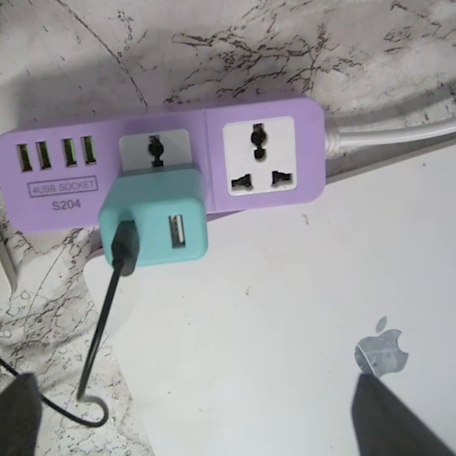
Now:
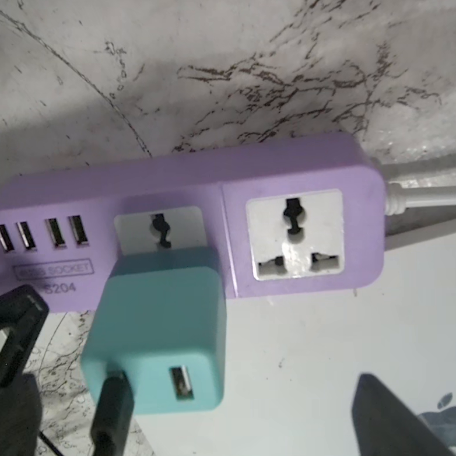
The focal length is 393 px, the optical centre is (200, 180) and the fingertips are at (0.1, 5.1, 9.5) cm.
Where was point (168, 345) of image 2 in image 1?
[167, 197]
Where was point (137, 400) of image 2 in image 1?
[142, 246]
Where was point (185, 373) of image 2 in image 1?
[180, 222]
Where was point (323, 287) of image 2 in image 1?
[281, 201]
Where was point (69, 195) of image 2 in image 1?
[82, 120]
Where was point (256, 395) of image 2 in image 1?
[227, 320]
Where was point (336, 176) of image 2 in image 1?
[289, 105]
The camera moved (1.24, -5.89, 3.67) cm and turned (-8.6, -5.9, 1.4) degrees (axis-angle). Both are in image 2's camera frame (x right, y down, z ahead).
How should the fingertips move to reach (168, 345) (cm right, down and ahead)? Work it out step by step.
In image 1: (167, 197)
Lens distortion: small
With the camera's turn undone = (167, 197) rotated by (8.6, 5.9, -1.4) degrees = (207, 138)
Parallax in y = 138 - 345 = -207 px
Pixels from centre = 138 - 180 = -42 px
Depth = (focal length * move down - pixels from centre * move ahead) / parallax = (393 * (-5.89) - (-42) * 3.67) / (-207) = (-2314.77 - (-154.14)) / (-207) = -2160.63 / (-207) = 10.4 cm
Right of the camera ≈ -0.9 cm
Down from the camera ≈ 4.1 cm
Offset = (right, down, depth) - fingertips = (-0.9, 4.1, 10.4) - (0.1, 5.1, 9.5) = (-1.0, -1.0, 0.9) cm
Between the fingers? maybe
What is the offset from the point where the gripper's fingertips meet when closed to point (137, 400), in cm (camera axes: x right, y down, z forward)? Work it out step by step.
In image 1: (142, 246)
Lens distortion: small
With the camera's turn undone = (142, 246) rotated by (8.6, 5.9, -1.4) degrees = (184, 187)
Parallax in y = 187 - 400 = -213 px
Pixels from centre = 187 - 180 = 7 px
Depth = (focal length * move down - pixels from centre * move ahead) / parallax = (393 * (-5.89) - 7 * 3.67) / (-213) = (-2314.77 - 25.69) / (-213) = -2340.46 / (-213) = 11.0 cm
Right of the camera ≈ -1.8 cm
Down from the camera ≈ 5.7 cm
Offset = (right, down, depth) - fingertips = (-1.8, 5.7, 11.0) - (0.1, 5.1, 9.5) = (-1.9, 0.6, 1.5) cm
Between the fingers? maybe
